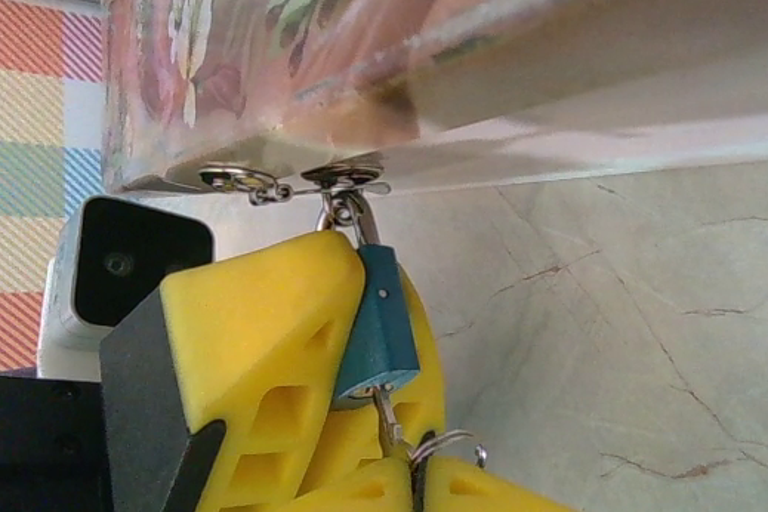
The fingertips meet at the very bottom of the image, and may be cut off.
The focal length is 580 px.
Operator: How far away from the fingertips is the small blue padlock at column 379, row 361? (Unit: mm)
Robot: The fingertips are 21 millimetres from the small blue padlock at column 379, row 361.
